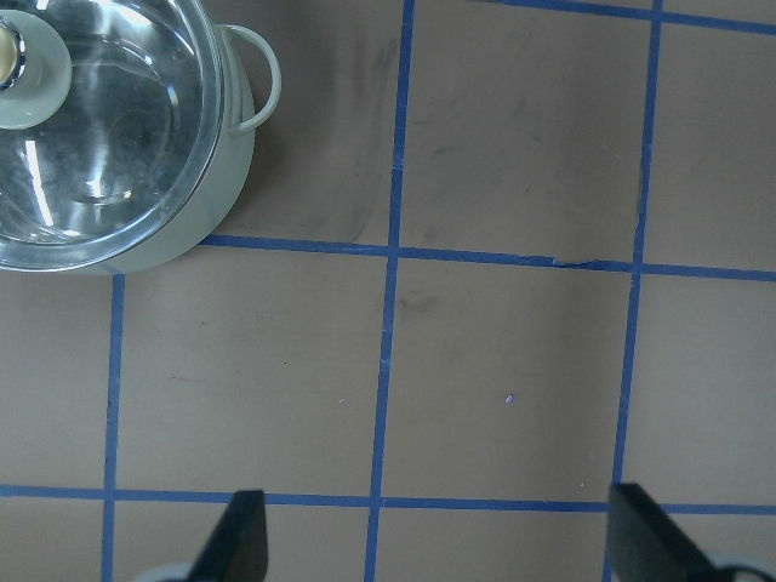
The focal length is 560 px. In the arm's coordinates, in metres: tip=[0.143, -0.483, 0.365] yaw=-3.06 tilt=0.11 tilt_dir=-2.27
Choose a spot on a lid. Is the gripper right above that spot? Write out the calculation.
Lid: pixel (112, 85)
Spot straight below the gripper: (374, 348)
Offset right in the picture ≈ -0.193 m
Offset up in the picture ≈ 0.208 m
Picture right, in the arm's axes = (cos(yaw), sin(yaw)) = (cos(-3.06), sin(-3.06)) = (-0.997, -0.082)
Picture up, in the arm's axes = (-sin(yaw), cos(yaw)) = (0.082, -0.997)
Move = offset right × picture right + offset up × picture up = -0.193 × (-0.997, -0.082) + 0.208 × (0.082, -0.997) = (0.209, -0.192) m
New position = tip + move = (0.143, -0.483) + (0.209, -0.192) = (0.352, -0.675) m
Distance to move = √(0.209² + (-0.192)²) = 0.284 m
Lined up (within 0.02 m)? 0.284 ≥ 0.02, so no
